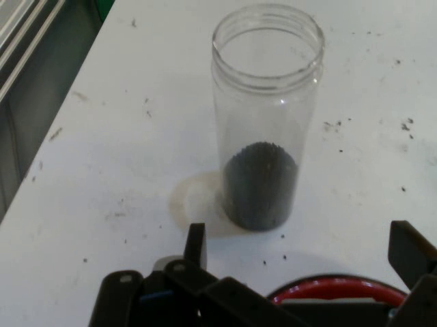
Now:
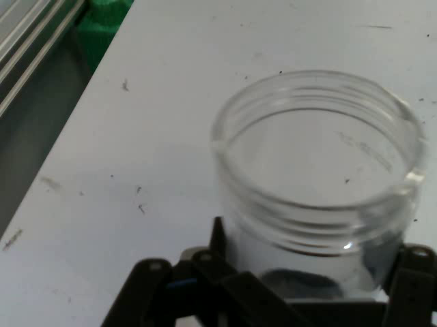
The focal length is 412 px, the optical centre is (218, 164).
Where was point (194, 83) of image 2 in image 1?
[190, 21]
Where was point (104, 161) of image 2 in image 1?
[119, 80]
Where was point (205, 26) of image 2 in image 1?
out of view
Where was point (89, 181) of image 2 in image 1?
[109, 95]
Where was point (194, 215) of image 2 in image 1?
[188, 118]
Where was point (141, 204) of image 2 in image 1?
[149, 111]
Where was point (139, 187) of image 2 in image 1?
[147, 99]
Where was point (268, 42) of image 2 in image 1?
out of view
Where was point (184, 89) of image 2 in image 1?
[181, 26]
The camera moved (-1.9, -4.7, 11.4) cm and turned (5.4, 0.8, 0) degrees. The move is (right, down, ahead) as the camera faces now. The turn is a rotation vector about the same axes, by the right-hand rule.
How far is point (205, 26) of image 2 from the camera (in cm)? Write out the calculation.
Same point in image 1: out of view, so can't triangulate
Depth by eye ≈ 48.6 cm
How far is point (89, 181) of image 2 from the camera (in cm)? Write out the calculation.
Same point in image 1: (109, 95)
Lens distortion: small
Without the rotation = (109, 95) rotated by (-5.4, -0.8, 0) degrees = (104, 134)
Disparity in y = 134 − 181 = -47 px
Pixels from centre = 134 − 164 = -30 px
Depth = (focal length × move down − pixels from centre × move ahead) / disparity = (412 × (-4.7) − (-30) × 11.4) / (-47) = (-1936.4 − (-342)) / (-47) = -1594.4 / (-47) = 33.9 cm
